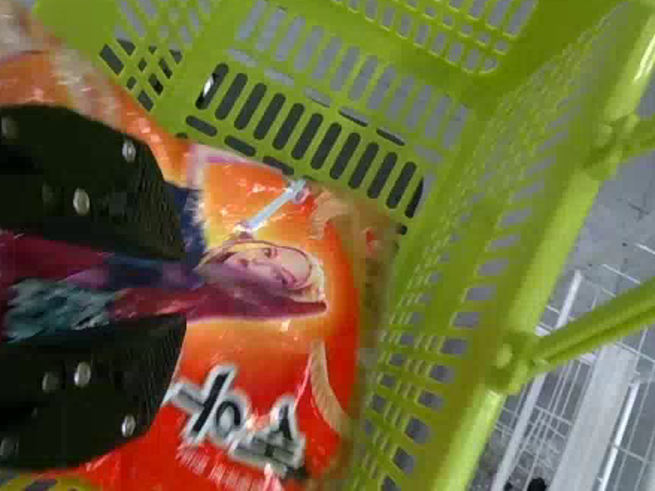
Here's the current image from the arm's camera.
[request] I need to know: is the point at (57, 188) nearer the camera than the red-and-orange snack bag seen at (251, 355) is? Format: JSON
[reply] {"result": true}
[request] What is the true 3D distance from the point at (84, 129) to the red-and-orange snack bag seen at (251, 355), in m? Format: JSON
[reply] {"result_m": 0.116}
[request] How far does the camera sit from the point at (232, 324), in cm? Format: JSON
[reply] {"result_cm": 23.1}
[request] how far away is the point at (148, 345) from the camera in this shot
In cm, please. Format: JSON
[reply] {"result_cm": 15.3}
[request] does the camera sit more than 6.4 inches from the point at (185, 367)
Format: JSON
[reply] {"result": true}
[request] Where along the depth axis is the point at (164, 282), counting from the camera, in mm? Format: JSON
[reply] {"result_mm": 235}
